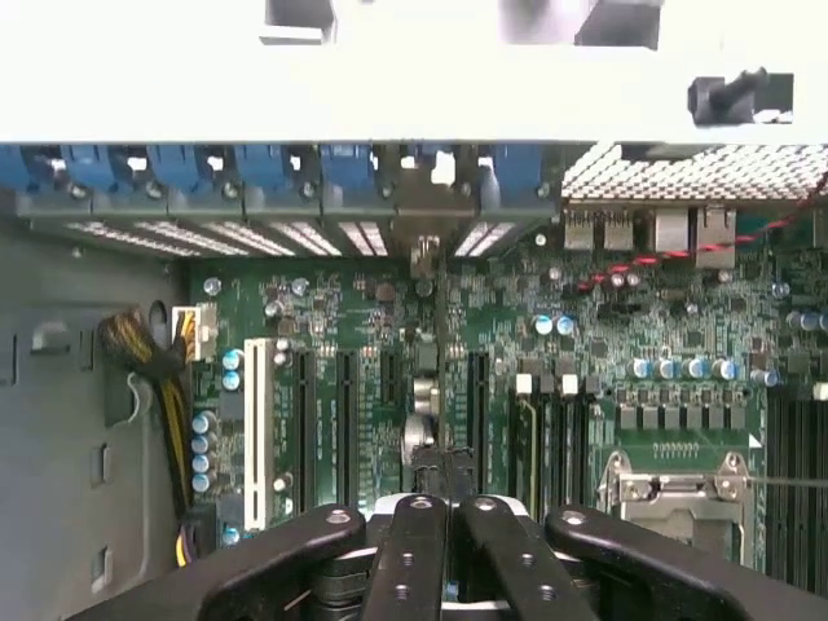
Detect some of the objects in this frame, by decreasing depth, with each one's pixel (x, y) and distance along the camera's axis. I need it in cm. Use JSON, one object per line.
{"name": "black memory slot", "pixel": [347, 361], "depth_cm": 23.6}
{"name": "black memory slot", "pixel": [479, 364], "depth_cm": 23.4}
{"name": "black memory slot", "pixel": [304, 360], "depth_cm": 23.3}
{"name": "blue silver capacitor", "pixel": [564, 326], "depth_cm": 23.3}
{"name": "blue silver capacitor", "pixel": [765, 378], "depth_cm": 23.3}
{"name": "blue silver capacitor", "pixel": [230, 536], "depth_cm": 23.3}
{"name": "blue silver capacitor", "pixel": [206, 421], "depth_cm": 23.3}
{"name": "blue silver capacitor", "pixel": [695, 368], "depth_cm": 23.3}
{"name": "blue silver capacitor", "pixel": [723, 369], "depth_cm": 23.2}
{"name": "blue silver capacitor", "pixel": [230, 381], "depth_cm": 23.2}
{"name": "blue silver capacitor", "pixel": [230, 360], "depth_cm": 23.2}
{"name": "blue silver capacitor", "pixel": [201, 483], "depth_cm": 23.2}
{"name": "blue silver capacitor", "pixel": [199, 444], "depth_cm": 23.2}
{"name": "blue silver capacitor", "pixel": [201, 463], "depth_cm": 23.2}
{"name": "white PCI slot", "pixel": [259, 440], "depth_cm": 22.8}
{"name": "blue plastic clip", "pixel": [518, 167], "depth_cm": 12.0}
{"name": "blue plastic clip", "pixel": [267, 167], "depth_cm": 11.9}
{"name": "blue plastic clip", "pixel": [185, 168], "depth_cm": 11.9}
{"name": "blue plastic clip", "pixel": [104, 168], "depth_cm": 11.9}

